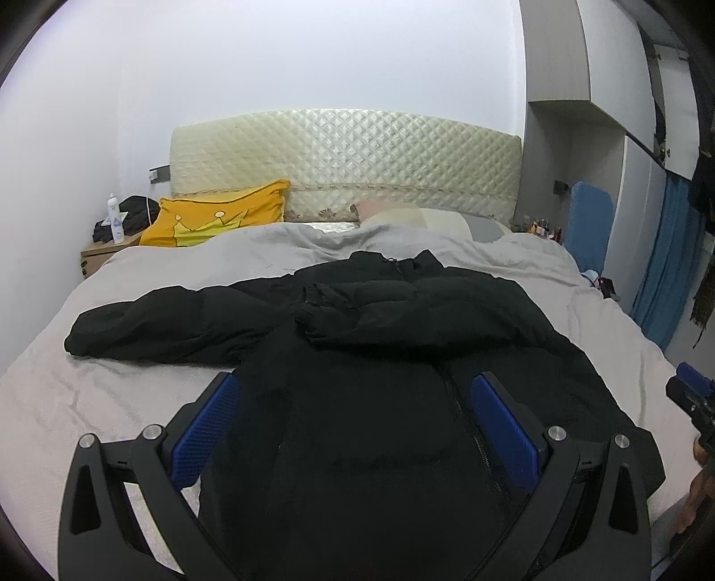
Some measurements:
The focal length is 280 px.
The estimated depth of point (367, 203) from the camera is 39 inches.
The estimated depth of point (224, 309) from the camera is 15 inches.
The estimated depth of point (401, 122) from the camera is 37 inches.
The estimated depth of point (223, 507) from the camera is 5 inches.
The estimated depth of point (521, 372) from the camera is 12 inches.
The estimated depth of point (282, 365) from the camera is 12 inches.
